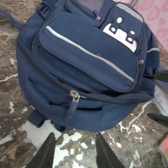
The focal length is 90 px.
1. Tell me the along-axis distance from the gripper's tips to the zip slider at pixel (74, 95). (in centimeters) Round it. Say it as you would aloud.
five centimetres
